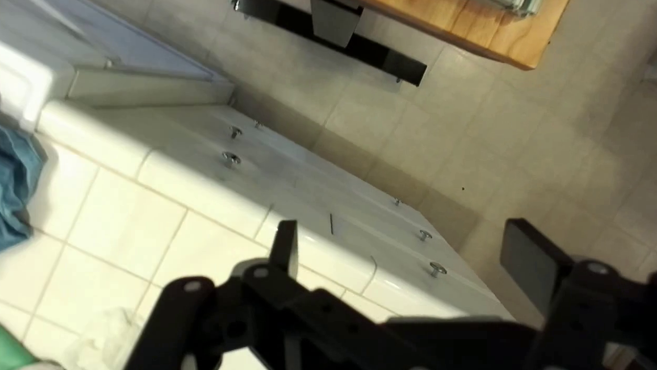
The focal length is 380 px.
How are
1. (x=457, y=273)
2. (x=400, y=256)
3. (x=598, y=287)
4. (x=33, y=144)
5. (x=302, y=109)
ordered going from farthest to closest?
1. (x=302, y=109)
2. (x=457, y=273)
3. (x=400, y=256)
4. (x=33, y=144)
5. (x=598, y=287)

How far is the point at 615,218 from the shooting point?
1.544m

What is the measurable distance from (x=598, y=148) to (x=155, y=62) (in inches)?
61.26

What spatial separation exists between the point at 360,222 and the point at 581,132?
3.921ft

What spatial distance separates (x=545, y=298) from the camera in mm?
130

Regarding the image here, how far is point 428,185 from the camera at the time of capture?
4.873 ft

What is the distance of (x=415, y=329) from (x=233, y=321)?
0.053 m

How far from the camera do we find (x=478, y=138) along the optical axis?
1.449 m

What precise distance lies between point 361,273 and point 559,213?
4.454 ft

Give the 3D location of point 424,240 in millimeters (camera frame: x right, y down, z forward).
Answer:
(222, 129, 884)

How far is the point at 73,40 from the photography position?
0.532m

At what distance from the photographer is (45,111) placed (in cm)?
44.0

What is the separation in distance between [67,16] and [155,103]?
181 mm

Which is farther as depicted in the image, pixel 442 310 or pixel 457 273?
pixel 457 273

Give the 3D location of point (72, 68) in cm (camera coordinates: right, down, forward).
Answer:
(-30.3, -13.7, 45.6)

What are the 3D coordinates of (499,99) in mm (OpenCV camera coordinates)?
(630, -315, 1418)

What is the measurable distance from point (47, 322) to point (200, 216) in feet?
0.823

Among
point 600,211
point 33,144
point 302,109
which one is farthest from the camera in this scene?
point 600,211

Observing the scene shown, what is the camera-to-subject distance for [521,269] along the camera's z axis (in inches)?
5.72

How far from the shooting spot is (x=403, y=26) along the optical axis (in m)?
1.343

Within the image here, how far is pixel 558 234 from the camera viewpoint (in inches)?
61.13

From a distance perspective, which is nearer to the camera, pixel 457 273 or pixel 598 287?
pixel 598 287

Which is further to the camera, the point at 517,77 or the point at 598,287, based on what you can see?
the point at 517,77
